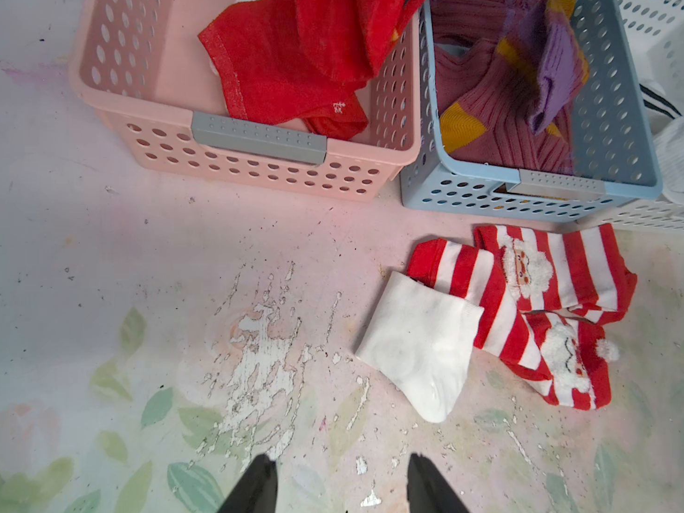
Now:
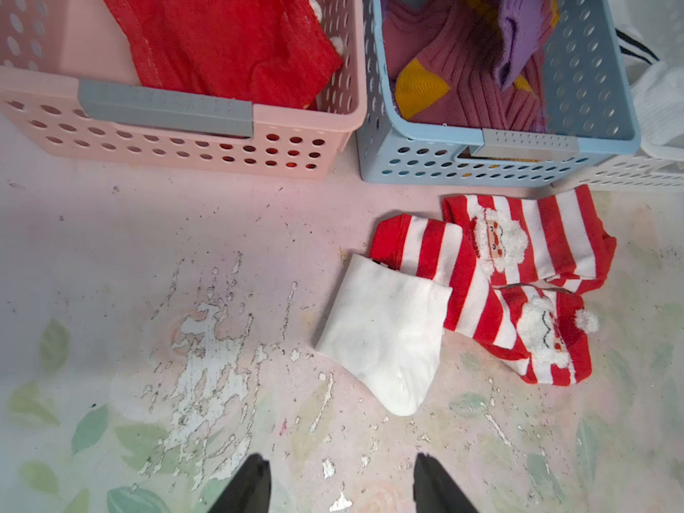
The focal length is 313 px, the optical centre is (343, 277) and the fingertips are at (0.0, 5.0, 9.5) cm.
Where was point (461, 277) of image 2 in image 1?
[491, 299]
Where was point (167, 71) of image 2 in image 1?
[246, 102]
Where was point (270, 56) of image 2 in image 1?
[334, 95]
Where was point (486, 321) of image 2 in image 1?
[512, 342]
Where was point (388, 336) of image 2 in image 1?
[423, 347]
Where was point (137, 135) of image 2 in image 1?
[221, 156]
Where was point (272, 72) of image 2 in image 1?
[335, 109]
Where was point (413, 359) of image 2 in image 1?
[444, 371]
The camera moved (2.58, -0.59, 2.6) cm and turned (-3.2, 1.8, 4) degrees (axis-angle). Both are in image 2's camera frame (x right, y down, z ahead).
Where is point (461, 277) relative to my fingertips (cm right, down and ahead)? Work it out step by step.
Same point in image 1: (491, 299)
Lens distortion: small
Corrected for the turn = (491, 299) rotated by (3.2, -1.8, -4) degrees = (479, 271)
Parallax in x = 479 - 461 = 18 px
Pixels from centre = 479 - 343 = 136 px
Depth = (focal length × move right - pixels from centre × move ahead) / parallax = (313 × 2.58 - 136 × 2.6) / 18 = (807.54 - 353.6) / 18 = 453.94 / 18 = 25.2 cm
Right of the camera = (x - centre x) × depth / focal length = (461 - 343) × 25.2 / 313 = 9.5 cm
Down from the camera = (y - centre y) × depth / focal length = (277 - 277) × 25.2 / 313 = 0.0 cm
Offset = (right, down, depth) - fingertips = (9.5, 0.0, 25.2) - (0.0, 5.0, 9.5) = (9.5, -5.0, 15.7) cm
Would closing now pinch that exact spot? no
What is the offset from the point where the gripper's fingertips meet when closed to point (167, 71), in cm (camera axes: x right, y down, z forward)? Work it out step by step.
Same point in image 1: (246, 102)
Lens distortion: small
Corrected for the turn = (246, 102) rotated by (3.2, -1.8, -4) degrees = (218, 84)
Parallax in x = 218 - 167 = 51 px
Pixels from centre = 218 - 343 = -125 px
Depth = (focal length × move right - pixels from centre × move ahead) / parallax = (313 × 2.58 - (-125) × 2.6) / 51 = (807.54 - (-325)) / 51 = 1132.54 / 51 = 22.2 cm
Right of the camera ≈ -12.5 cm
Down from the camera ≈ -13.8 cm
Offset = (right, down, depth) - fingertips = (-12.5, -13.8, 22.2) - (0.0, 5.0, 9.5) = (-12.5, -18.8, 12.7) cm
Would closing now pinch that exact spot? no
